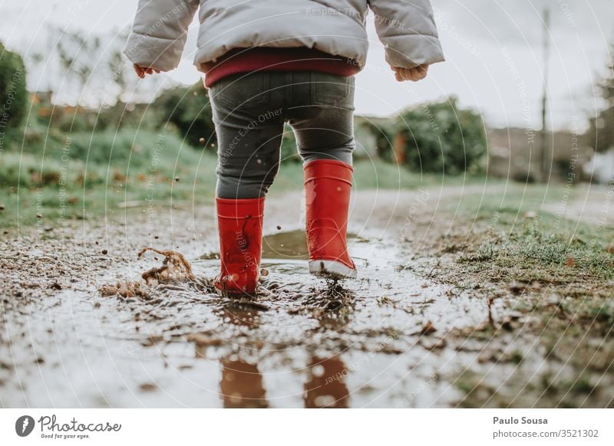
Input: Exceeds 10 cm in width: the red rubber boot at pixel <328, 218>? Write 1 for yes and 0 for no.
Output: 0
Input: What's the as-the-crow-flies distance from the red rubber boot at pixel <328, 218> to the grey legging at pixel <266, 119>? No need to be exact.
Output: 21 cm
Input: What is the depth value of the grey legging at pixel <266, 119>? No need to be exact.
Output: 131 cm
